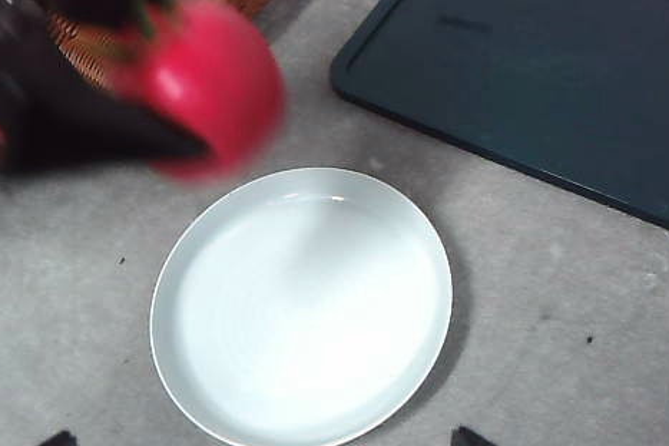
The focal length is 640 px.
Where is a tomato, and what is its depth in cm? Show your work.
Position in the image: (205, 70)
Opposite edges: (158, 11), (244, 163)
Size in the image = √((244 − 158)² + (163 − 11)²) = 175 px
Real size ≈ 6.7 cm
Depth = focal length × real size ÷ size in the image = 640 × 6.7 ÷ 175 = 24.5 cm
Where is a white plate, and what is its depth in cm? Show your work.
Position in the image: (304, 293)
Opposite edges: (152, 310), (450, 310)
Size in the image = 450 − 152 = 298 px
Real size ≈ 18.5 cm
Depth = focal length × real size ÷ size in the image = 640 × 18.5 ÷ 298 = 39.7 cm
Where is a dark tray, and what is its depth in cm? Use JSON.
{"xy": [562, 66], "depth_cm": 41.2}
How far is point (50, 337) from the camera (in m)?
0.45
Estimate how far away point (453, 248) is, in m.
0.39
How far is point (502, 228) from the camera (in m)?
0.38
